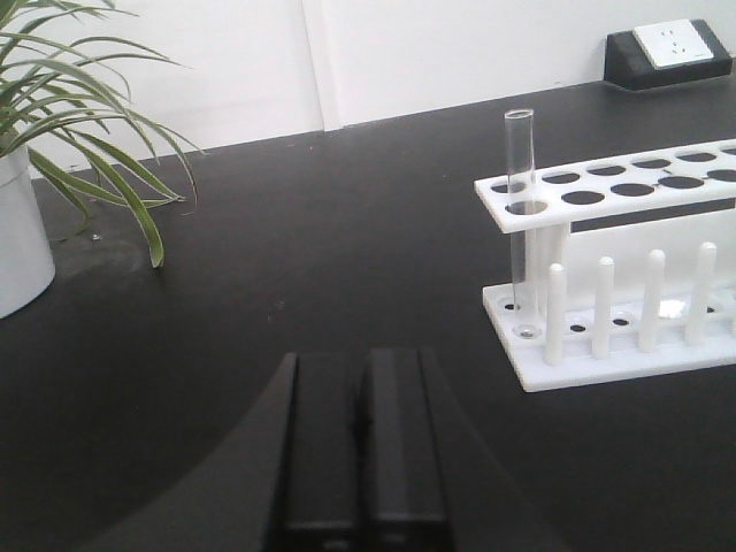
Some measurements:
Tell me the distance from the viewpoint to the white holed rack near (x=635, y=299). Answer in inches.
14.1 in
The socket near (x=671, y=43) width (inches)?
3.5 in
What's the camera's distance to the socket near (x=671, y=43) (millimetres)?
828 mm
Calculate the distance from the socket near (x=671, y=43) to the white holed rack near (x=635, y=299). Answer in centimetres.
64.0 cm
